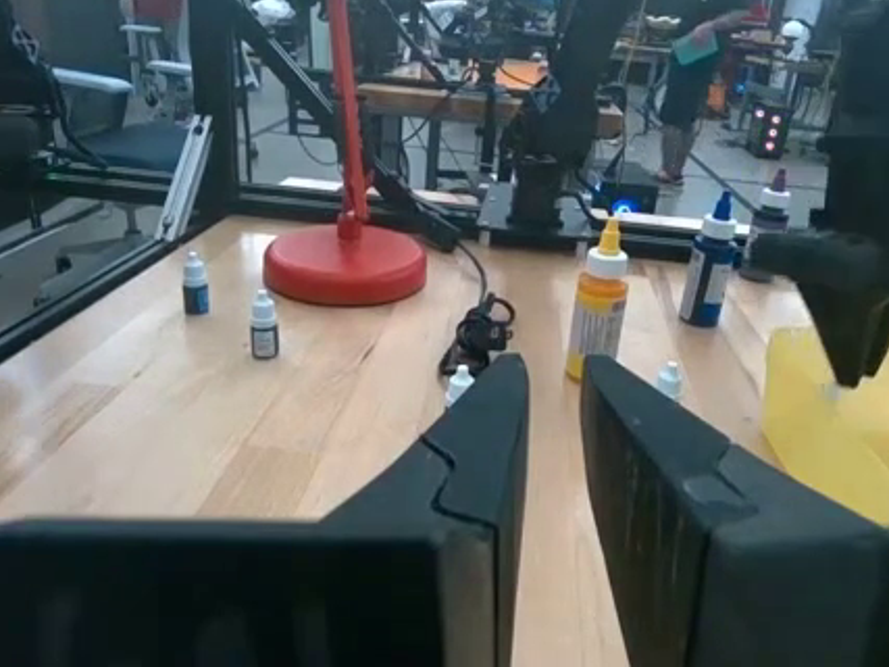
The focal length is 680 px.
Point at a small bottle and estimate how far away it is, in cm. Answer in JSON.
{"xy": [263, 305], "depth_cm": 49.1}
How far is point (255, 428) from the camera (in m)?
0.412
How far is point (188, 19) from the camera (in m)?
0.702
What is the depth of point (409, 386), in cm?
47.2
